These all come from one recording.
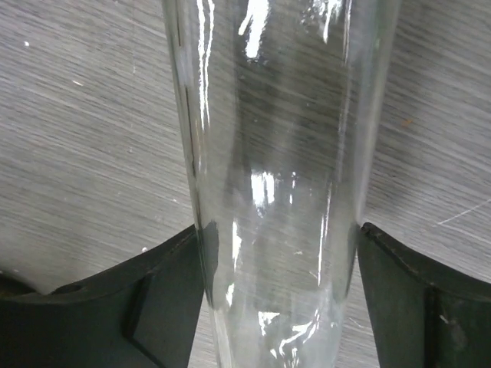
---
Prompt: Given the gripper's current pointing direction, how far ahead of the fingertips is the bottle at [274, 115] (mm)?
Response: Depth-wise, along the approach, the bottle at [274, 115] lies in front of the fingers by 23 millimetres.

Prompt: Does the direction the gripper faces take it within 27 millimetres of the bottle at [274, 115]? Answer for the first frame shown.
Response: No.

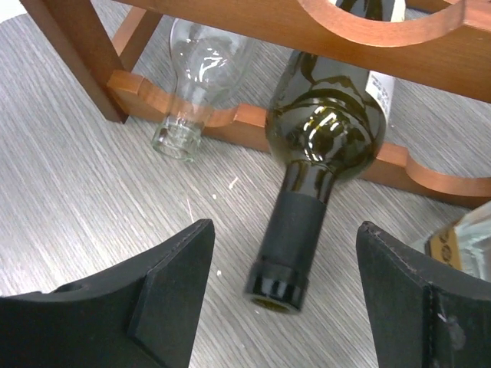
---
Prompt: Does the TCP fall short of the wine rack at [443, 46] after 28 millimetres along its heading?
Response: Yes.

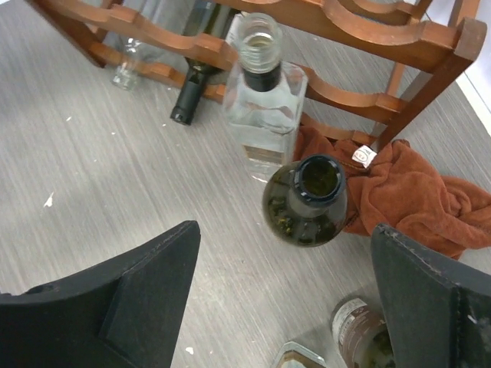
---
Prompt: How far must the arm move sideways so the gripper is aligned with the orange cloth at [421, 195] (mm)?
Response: The lateral move that lines the hand up with the orange cloth at [421, 195] is 169 millimetres to the right.

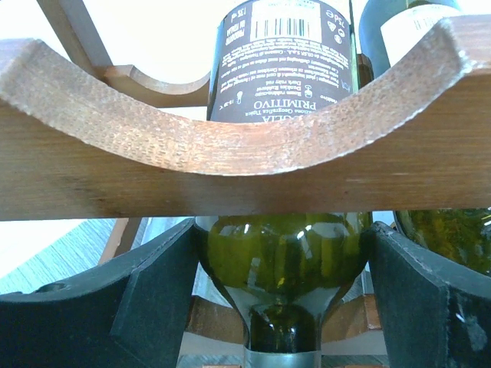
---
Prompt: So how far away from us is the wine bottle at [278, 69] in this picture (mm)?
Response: The wine bottle at [278, 69] has a depth from the camera of 127 millimetres.

